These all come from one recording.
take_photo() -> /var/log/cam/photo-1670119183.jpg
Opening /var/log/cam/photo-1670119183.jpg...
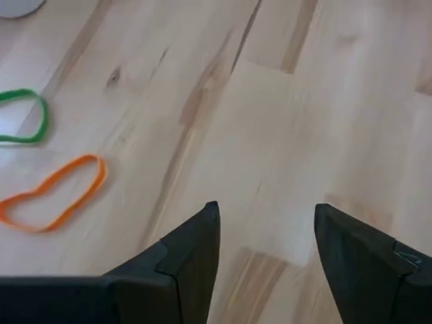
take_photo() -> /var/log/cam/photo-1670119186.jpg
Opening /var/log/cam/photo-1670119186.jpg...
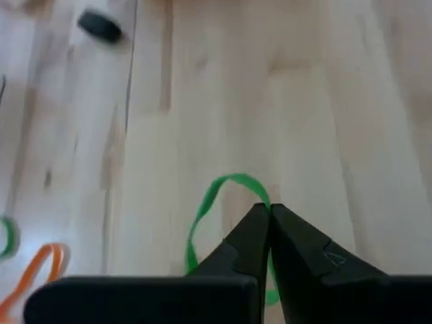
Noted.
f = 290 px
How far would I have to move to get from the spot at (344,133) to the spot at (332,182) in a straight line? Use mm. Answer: 37mm
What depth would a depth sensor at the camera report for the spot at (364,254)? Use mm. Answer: 169mm
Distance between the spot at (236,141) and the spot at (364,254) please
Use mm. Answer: 119mm
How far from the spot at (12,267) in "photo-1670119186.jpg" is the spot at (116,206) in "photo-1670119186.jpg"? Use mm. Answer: 111mm
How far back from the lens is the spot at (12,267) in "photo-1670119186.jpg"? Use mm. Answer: 266mm
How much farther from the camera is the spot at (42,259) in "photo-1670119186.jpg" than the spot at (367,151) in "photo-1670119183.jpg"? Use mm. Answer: 71mm
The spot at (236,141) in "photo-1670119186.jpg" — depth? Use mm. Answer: 226mm
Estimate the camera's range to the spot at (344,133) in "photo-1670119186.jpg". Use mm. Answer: 197mm
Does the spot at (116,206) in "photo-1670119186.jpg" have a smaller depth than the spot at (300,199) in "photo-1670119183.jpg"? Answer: Nope
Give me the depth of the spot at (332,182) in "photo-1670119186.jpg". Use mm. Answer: 189mm
